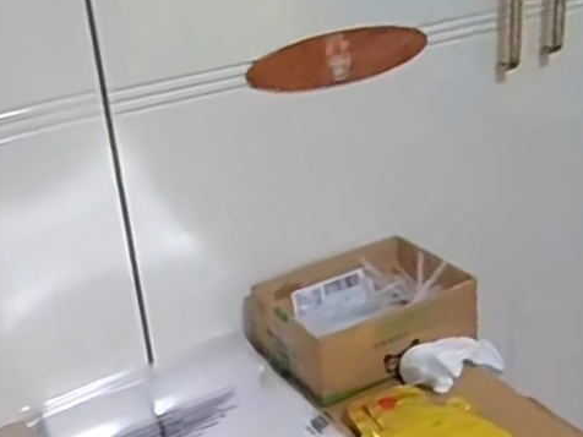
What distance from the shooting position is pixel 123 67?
0.67 metres

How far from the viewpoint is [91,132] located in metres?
0.72

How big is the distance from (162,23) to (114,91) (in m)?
0.07

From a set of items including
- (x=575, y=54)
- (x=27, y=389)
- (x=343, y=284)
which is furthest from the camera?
(x=575, y=54)

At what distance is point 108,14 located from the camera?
645 mm

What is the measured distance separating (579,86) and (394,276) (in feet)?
1.91

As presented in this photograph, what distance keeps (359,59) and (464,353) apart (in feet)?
0.98

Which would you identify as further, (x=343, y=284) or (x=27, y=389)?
(x=343, y=284)

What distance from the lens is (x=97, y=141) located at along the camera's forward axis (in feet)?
2.37

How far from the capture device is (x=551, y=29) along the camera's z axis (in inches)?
34.04

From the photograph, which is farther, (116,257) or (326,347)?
(116,257)

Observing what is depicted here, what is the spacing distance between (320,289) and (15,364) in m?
0.30

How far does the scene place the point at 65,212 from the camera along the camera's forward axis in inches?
28.64

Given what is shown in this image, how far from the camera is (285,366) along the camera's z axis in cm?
75.8

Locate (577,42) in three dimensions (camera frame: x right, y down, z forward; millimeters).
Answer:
(437, -270, 1224)

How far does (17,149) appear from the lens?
693 mm

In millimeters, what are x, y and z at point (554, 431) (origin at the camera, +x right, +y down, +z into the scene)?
(217, 176, 670)

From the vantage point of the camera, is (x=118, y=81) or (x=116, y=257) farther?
(x=116, y=257)

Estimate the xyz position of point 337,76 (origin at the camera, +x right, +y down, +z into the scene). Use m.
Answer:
(0.044, -0.136, 0.758)

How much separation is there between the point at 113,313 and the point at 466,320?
0.34m

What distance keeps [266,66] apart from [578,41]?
2.272 ft

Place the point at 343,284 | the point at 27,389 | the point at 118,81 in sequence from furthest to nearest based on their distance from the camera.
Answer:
the point at 343,284 > the point at 27,389 > the point at 118,81

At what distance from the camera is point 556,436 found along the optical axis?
66.7 centimetres
